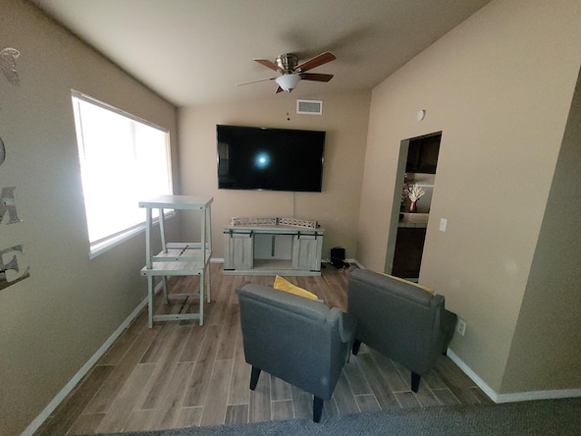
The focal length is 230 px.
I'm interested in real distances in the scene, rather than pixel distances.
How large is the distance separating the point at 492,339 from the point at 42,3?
3.63 m

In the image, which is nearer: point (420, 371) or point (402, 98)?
point (420, 371)

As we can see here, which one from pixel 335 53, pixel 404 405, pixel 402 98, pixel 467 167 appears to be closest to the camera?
pixel 404 405

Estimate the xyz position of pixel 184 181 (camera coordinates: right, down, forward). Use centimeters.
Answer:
(-174, -60, 383)

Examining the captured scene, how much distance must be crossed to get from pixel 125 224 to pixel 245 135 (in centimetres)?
208

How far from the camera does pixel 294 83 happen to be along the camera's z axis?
2.39m

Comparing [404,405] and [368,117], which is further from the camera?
[368,117]

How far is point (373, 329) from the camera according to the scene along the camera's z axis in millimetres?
1782

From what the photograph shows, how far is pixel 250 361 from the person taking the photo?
1610 mm

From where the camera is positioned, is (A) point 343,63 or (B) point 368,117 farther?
(B) point 368,117

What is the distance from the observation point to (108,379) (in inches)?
67.3

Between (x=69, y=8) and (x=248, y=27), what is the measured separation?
1.11 metres

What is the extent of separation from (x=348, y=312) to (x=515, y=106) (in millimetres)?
1854

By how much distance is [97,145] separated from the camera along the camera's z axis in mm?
2021

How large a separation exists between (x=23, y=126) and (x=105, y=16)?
34.3 inches

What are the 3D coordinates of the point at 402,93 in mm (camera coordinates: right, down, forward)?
(1366, -1506, 2874)

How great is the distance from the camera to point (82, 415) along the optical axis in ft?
4.70

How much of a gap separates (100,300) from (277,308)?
1.64 m

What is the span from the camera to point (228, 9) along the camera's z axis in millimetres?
1582

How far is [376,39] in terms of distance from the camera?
2192mm

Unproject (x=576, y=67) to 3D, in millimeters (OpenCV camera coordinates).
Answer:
(1510, -794, 1259)

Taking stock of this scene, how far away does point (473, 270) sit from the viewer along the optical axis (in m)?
1.86

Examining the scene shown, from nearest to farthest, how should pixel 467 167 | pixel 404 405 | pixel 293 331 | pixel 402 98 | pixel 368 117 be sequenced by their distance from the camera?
pixel 293 331, pixel 404 405, pixel 467 167, pixel 402 98, pixel 368 117
